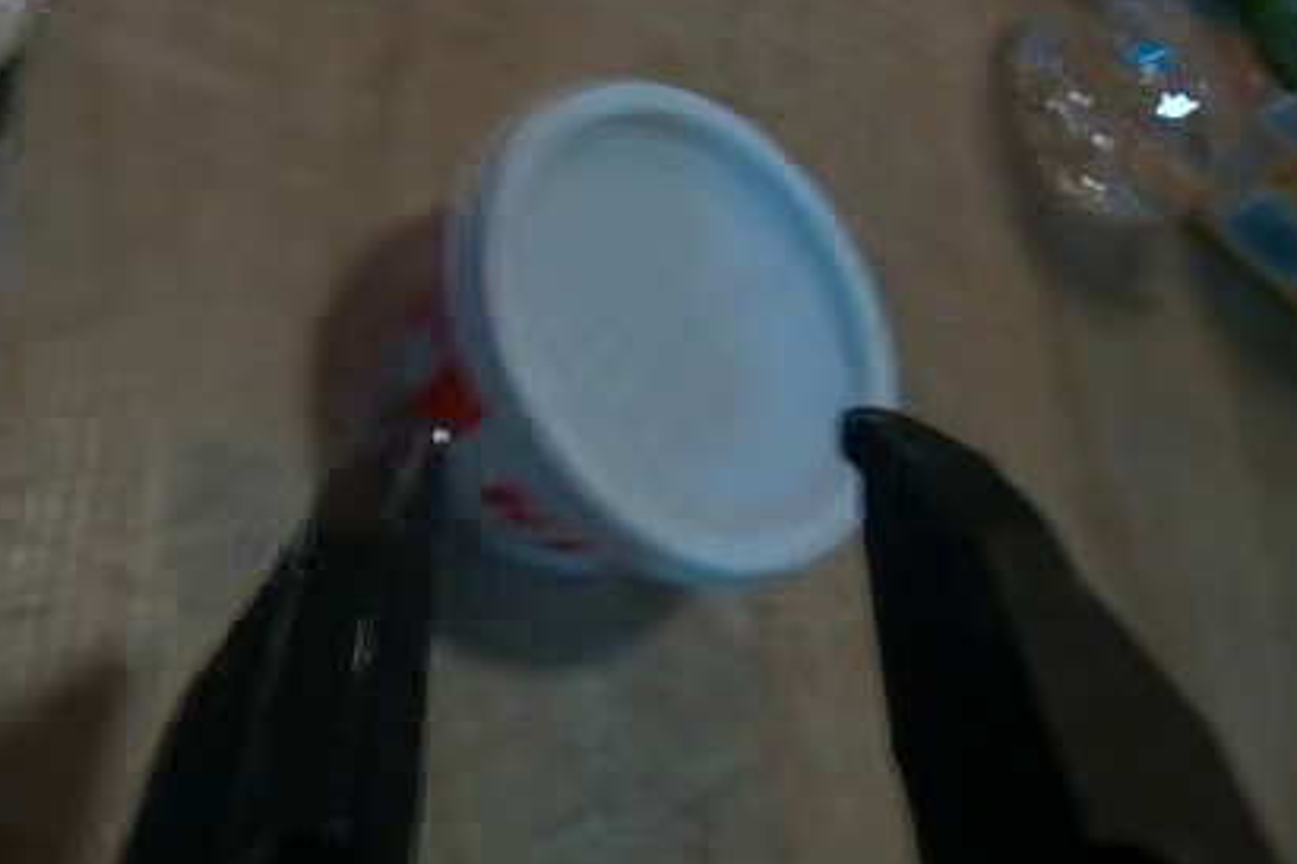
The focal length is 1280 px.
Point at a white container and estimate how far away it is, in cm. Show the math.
Location: (662, 330)
Opposite edges: (635, 569), (698, 95)
Size in the image = √((698 - 635)² + (569 - 95)²) = 478 px
Real size ≈ 6.5 cm
Distance = focal length × real size / size in the image = 1280 × 6.5 / 478 = 17.4 cm
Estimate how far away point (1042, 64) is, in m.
0.319
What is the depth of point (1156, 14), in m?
0.299
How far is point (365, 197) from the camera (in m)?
0.202
